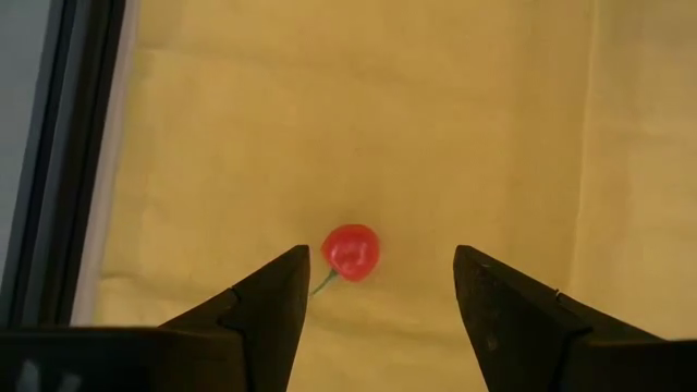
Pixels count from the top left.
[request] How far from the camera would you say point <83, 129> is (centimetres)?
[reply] I'd estimate 17.1 centimetres.
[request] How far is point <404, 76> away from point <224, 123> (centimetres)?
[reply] Around 9.3 centimetres.
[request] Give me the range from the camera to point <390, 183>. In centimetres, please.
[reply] Close to 17.3 centimetres.
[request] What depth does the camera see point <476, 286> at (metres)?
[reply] The depth is 0.091 metres.
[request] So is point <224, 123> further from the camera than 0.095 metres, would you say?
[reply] yep
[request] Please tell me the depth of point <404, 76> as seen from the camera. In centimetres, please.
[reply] Point <404, 76> sits about 17.4 centimetres away.
